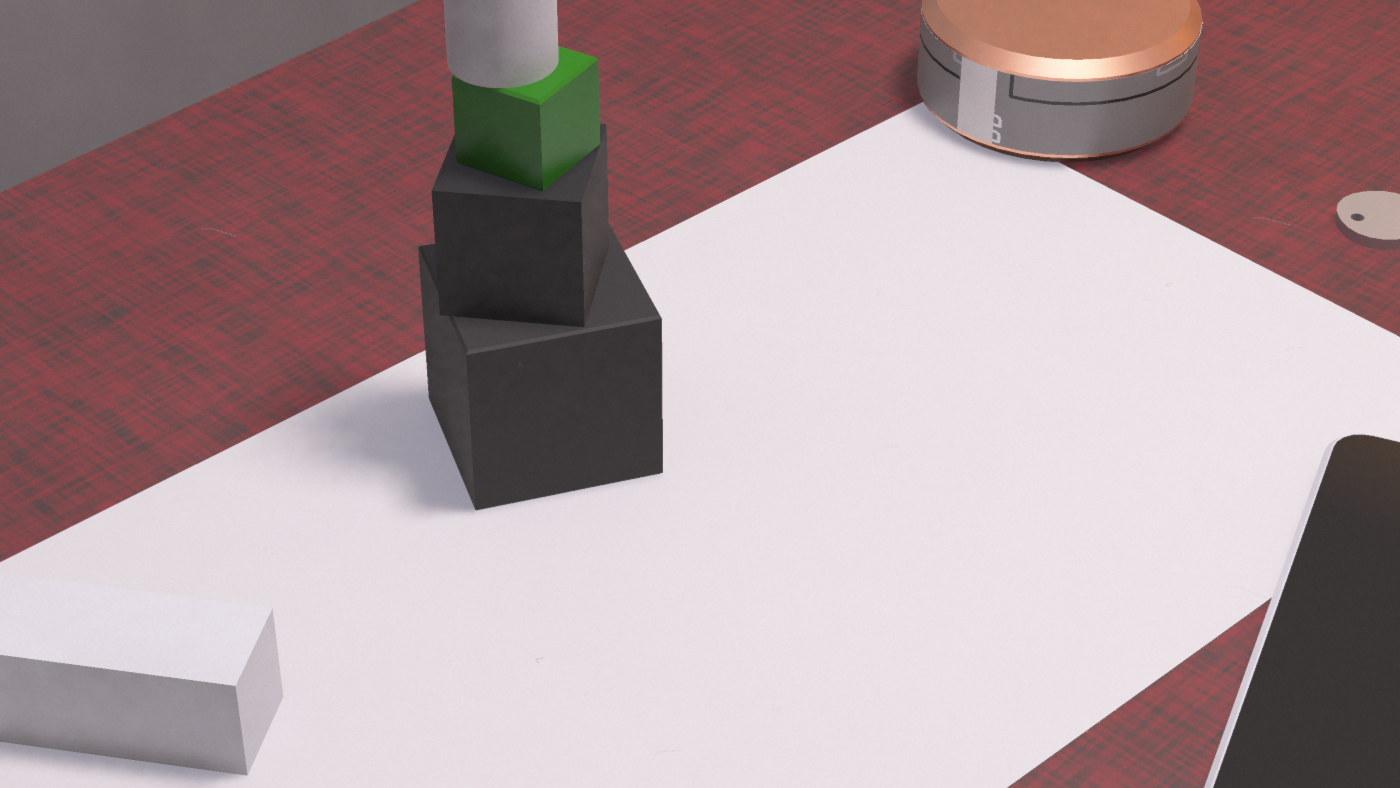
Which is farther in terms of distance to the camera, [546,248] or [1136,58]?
[1136,58]

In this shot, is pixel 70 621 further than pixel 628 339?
No

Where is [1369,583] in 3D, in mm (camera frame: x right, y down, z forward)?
(159, 45, 640)

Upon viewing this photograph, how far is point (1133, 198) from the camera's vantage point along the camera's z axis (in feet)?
2.601

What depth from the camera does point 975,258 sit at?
766 millimetres

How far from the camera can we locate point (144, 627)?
1.961 feet

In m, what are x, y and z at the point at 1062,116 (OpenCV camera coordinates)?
(0.107, -0.082, 0.794)

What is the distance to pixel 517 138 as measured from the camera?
629 mm

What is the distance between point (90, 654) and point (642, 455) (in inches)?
6.08

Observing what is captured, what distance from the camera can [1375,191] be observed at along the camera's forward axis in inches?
31.08

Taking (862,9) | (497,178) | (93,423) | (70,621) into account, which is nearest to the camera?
(70,621)

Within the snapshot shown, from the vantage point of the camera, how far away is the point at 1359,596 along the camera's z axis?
25.05 inches

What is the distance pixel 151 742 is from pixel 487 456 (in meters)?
0.114

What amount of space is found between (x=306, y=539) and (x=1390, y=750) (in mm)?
262

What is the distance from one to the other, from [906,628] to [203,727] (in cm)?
16.6

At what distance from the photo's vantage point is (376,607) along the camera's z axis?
64.5 cm

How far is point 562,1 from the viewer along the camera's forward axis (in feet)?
2.916
